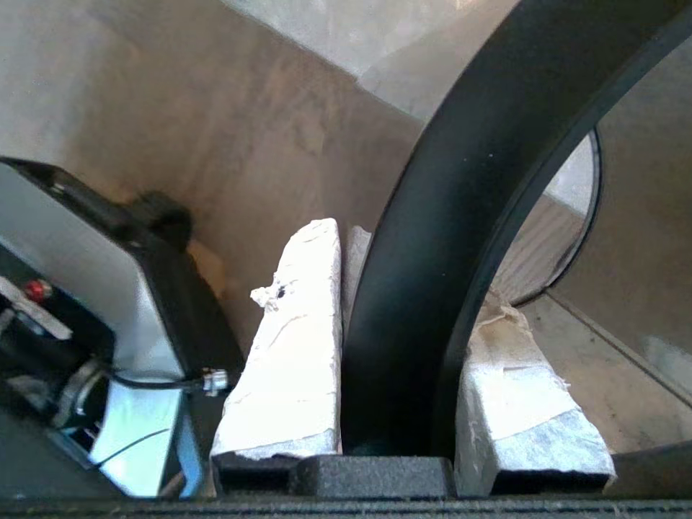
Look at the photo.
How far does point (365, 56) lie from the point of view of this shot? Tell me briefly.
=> Approximately 706 millimeters.
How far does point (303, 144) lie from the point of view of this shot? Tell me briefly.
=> Approximately 747 millimeters.
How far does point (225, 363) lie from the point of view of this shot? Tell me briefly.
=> Approximately 651 millimeters.
